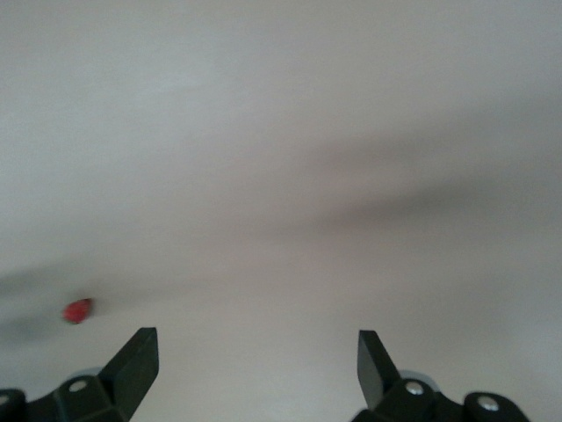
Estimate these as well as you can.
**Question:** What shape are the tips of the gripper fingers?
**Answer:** They are angular and wedge-like, with flat faces.

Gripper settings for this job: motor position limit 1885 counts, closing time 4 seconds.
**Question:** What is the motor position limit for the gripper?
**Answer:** 1885 counts

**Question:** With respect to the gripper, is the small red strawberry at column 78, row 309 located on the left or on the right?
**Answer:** It's left for the small red strawberry at column 78, row 309.

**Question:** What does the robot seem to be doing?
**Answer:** Possibly reaching to pick something up

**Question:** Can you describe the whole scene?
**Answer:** Two black gripper fingers with silver screws reach in from the bottom corners over a plain, pale surface. A small red object lies on the left, and soft dark shadows stretch across the surface. The rest of the view is empty.

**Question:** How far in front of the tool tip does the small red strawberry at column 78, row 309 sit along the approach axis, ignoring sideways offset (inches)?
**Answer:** About 11.6 inches along the axis.

